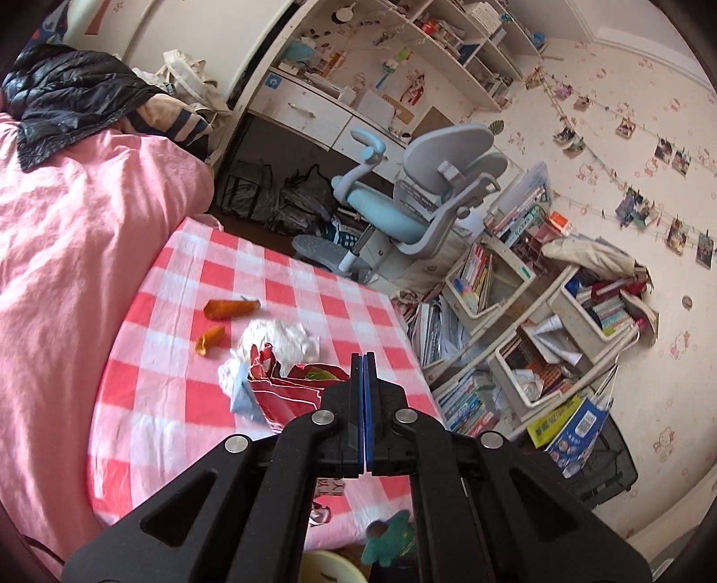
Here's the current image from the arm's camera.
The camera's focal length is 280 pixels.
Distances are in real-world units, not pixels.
[INFO] point (291, 210) to point (379, 69) dist: 1.02 m
[INFO] point (481, 228) to point (292, 277) dist: 1.06 m
[INFO] point (435, 79) to point (299, 430) dist: 1.99 m
[INFO] point (299, 430) camera depth: 0.07 m
[INFO] point (292, 277) or point (525, 294) farther away: Point (525, 294)
